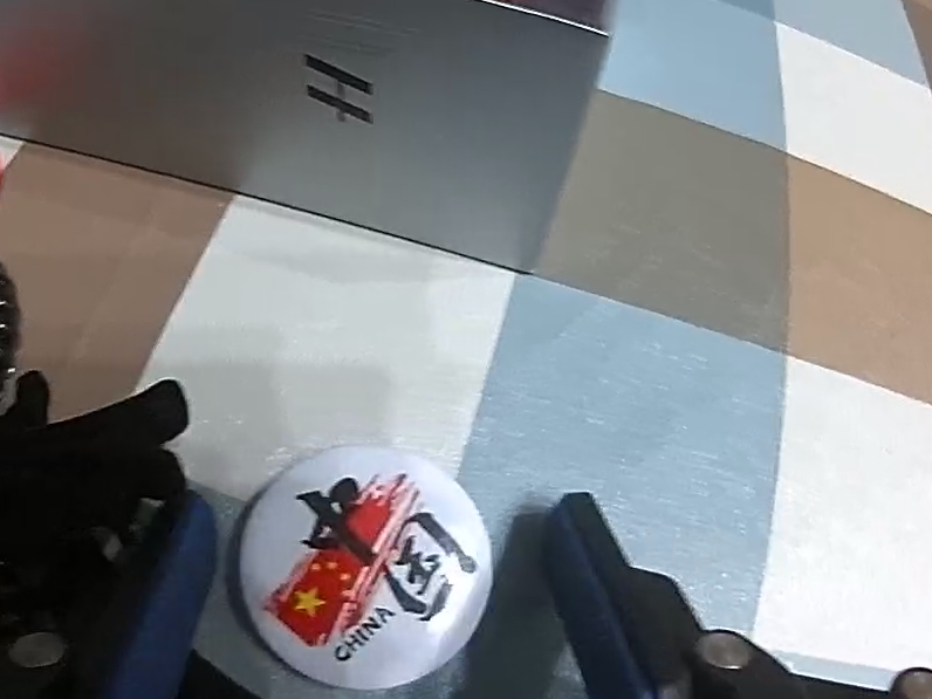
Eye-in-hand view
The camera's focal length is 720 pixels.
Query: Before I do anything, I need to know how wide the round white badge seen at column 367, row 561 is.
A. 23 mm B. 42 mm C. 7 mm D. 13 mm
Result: B.
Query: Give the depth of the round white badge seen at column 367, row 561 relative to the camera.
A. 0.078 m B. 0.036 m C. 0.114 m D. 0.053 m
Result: C.
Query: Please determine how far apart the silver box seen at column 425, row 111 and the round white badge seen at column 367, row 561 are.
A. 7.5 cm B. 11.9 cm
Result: A.
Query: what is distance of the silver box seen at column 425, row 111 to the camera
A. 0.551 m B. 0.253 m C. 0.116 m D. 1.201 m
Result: C.
